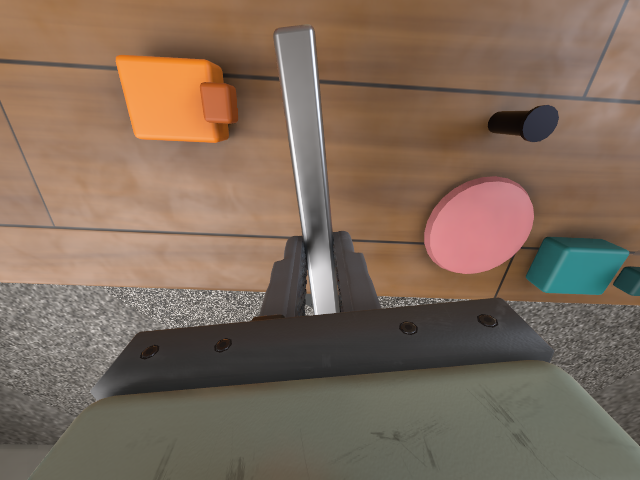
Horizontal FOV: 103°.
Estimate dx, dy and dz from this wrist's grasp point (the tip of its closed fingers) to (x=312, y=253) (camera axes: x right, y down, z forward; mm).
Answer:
(-4, 3, -12)

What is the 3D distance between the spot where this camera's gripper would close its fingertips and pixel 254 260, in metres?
0.114

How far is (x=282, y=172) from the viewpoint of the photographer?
21.8 centimetres

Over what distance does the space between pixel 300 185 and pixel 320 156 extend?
18 mm

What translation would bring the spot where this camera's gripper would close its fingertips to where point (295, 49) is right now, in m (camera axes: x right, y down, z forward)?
(-0.010, -0.085, -0.056)

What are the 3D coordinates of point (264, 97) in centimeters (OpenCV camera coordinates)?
(-4.2, -10.8, 19.3)

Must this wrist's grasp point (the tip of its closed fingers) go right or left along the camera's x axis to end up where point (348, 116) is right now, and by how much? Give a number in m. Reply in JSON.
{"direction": "right", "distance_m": 0.023}

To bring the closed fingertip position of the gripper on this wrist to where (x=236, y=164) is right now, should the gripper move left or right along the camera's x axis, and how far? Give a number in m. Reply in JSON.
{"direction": "left", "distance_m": 0.070}

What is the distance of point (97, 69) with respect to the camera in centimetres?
18.4

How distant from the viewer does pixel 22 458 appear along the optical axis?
1840 millimetres

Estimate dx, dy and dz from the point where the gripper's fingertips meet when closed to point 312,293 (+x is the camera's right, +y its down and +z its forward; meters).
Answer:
(-0.005, 0.030, 0.002)

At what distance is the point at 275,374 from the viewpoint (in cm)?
6.0

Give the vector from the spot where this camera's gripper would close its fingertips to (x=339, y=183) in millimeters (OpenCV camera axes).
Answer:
(17, -54, 59)

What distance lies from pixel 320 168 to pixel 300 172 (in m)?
0.010

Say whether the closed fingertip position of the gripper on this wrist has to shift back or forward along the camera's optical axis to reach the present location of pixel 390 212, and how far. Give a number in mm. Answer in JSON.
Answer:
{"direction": "forward", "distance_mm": 72}

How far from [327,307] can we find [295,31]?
0.147 m

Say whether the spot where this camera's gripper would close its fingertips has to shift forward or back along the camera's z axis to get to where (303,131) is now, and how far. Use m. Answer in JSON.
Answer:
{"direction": "back", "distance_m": 0.042}

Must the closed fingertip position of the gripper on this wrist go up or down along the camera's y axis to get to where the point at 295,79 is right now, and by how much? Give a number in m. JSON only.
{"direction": "up", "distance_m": 0.076}

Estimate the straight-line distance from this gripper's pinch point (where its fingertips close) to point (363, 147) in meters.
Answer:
0.100

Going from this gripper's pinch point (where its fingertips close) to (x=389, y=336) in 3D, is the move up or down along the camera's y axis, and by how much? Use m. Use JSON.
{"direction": "down", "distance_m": 0.020}
